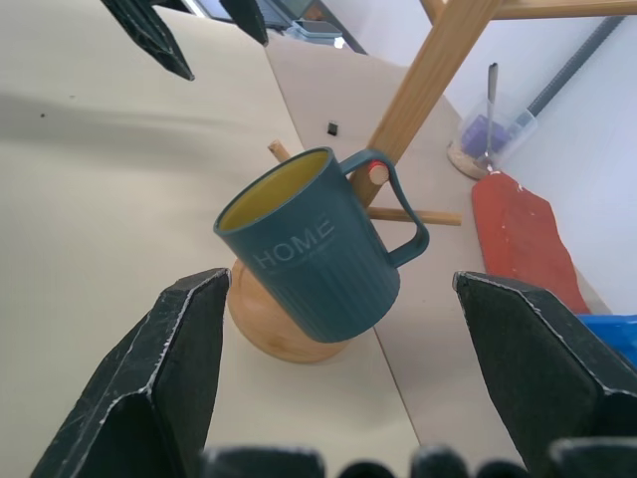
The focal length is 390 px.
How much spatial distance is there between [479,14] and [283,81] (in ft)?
1.411

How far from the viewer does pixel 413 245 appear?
0.246m

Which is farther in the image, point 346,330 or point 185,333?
point 346,330

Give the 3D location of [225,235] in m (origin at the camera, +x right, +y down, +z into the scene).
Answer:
(-0.046, -0.002, 0.206)

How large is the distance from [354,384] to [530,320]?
0.833 ft

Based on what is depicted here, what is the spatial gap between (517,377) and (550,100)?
92.2 centimetres

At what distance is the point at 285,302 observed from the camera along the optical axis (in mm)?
230

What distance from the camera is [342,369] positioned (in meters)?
0.310

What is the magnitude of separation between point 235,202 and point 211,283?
15.8 centimetres

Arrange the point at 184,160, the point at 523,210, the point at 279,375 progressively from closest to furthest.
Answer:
the point at 279,375, the point at 184,160, the point at 523,210

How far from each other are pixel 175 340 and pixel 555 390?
6.4 centimetres

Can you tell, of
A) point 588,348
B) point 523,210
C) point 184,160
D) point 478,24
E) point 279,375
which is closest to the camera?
point 588,348

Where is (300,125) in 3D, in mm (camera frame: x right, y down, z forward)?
(-18, -149, 516)

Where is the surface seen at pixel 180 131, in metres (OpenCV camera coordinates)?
(-0.143, -0.115, 0.419)

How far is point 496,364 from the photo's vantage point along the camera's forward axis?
8.4 cm

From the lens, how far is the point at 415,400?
0.319 metres

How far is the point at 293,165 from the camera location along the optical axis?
24.3 centimetres

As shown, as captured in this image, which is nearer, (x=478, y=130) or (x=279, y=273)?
(x=279, y=273)

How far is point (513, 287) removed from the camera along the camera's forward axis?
79 mm

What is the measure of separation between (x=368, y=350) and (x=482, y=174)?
1.349 feet

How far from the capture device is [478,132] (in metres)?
0.596

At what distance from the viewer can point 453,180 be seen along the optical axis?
0.612 m

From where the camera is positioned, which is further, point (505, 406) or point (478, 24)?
point (478, 24)
